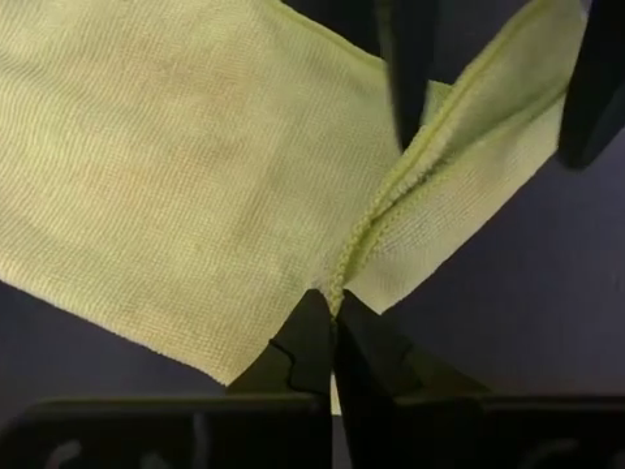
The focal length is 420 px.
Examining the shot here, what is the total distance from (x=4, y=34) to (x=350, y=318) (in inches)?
6.82

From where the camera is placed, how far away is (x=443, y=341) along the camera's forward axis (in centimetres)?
17.8

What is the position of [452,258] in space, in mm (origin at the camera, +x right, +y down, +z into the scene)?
(59, 10, 182)

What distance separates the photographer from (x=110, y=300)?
0.505 ft

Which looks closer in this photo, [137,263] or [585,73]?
[585,73]

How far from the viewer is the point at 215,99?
0.165 meters

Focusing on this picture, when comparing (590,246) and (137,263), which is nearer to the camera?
(137,263)

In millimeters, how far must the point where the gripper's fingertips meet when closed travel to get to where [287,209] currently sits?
65

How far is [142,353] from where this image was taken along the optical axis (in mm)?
162

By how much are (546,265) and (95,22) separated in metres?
0.210

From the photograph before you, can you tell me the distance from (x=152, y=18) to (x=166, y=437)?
0.556ft

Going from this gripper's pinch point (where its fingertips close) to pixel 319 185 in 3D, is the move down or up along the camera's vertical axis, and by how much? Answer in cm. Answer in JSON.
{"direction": "up", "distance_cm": 3.9}

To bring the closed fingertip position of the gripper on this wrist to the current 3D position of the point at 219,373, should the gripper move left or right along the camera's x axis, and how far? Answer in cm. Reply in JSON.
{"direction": "left", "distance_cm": 4.0}

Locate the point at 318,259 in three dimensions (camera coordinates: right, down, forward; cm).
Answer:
(0.2, 1.0, 16.1)

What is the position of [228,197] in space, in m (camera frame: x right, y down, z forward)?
(-0.033, -0.014, 0.163)

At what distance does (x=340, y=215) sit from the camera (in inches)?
6.44

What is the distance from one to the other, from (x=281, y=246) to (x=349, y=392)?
3.40 inches

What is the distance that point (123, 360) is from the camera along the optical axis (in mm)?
161

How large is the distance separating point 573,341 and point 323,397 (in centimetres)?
16.8

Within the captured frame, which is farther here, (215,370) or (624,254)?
(624,254)

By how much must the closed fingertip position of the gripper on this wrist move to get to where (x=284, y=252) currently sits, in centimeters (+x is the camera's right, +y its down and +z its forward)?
(-1.5, -1.3, 5.3)

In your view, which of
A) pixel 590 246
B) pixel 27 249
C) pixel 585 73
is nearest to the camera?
pixel 585 73

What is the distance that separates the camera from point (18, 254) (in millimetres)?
152

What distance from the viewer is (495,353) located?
7.10 inches

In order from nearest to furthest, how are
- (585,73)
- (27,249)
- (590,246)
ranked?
(585,73), (27,249), (590,246)

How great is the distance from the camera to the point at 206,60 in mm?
165

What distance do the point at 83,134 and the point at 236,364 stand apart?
0.346 feet
